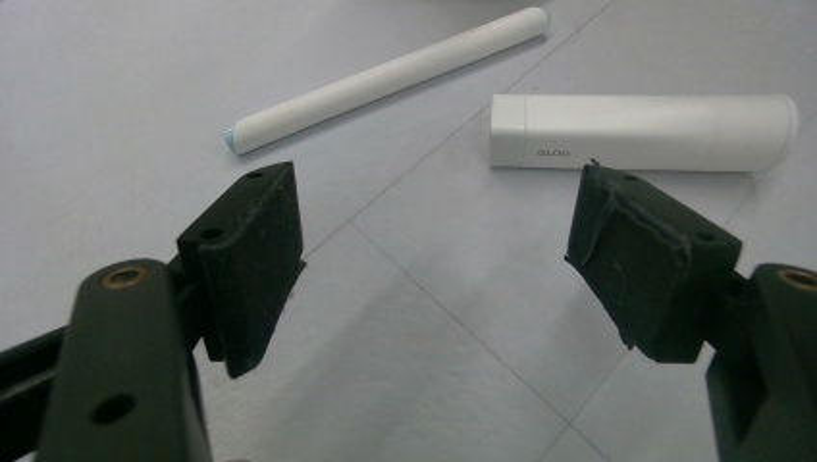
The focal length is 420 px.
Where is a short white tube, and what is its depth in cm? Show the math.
Position in the image: (640, 133)
Endpoints: (643, 97), (643, 168)
Size in the image = 168 - 97 = 71 px
Physical size: about 2.3 cm
Depth = focal length * physical size / size in the image = 420 * 2.3 / 71 = 13.6 cm
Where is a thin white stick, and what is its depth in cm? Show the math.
Position in the image: (386, 79)
Endpoints: (382, 64), (393, 93)
Size in the image = sqrt((393 - 382)^2 + (93 - 64)^2) = 31 px
Physical size: about 1.3 cm
Depth = focal length * physical size / size in the image = 420 * 1.3 / 31 = 17.6 cm
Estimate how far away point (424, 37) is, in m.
0.196
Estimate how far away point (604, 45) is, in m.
0.178
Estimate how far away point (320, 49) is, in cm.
20.2
